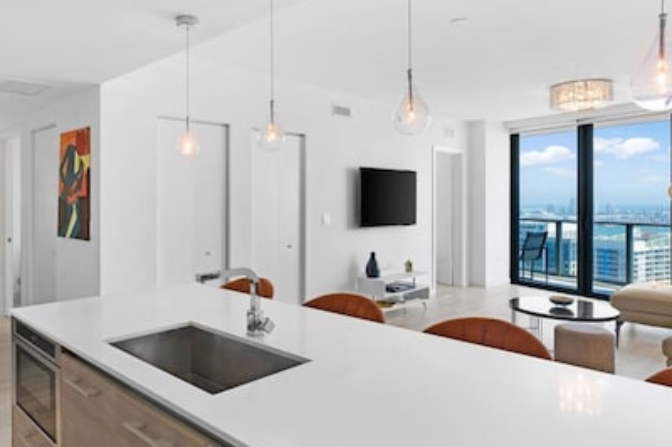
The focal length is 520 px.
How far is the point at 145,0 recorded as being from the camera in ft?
8.02

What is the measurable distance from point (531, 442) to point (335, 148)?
200 inches

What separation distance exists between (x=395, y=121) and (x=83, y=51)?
2.12 m

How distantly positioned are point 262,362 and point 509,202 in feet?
25.4

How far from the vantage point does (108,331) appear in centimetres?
190

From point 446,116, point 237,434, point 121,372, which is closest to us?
point 237,434

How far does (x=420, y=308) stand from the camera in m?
6.81

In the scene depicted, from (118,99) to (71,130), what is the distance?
69 cm

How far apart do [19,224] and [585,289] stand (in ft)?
25.1

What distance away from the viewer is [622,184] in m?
7.67

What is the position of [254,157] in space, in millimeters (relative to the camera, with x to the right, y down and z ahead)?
(-833, -670, 5117)

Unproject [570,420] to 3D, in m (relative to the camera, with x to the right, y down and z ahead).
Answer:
(0.52, 0.45, 1.28)

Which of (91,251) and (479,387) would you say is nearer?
(479,387)

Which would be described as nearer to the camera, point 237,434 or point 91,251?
point 237,434

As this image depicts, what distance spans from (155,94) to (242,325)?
294cm

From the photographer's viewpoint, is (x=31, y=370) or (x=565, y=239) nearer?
(x=31, y=370)

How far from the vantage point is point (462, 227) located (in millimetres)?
8459

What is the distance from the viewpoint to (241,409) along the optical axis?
1.25 meters

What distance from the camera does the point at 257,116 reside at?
5.07m

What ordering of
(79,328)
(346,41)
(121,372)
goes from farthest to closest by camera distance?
(346,41)
(79,328)
(121,372)

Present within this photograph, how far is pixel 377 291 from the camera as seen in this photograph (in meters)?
6.16

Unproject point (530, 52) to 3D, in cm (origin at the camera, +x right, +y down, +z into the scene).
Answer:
(161, -145, 458)

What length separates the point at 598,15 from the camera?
3.68m
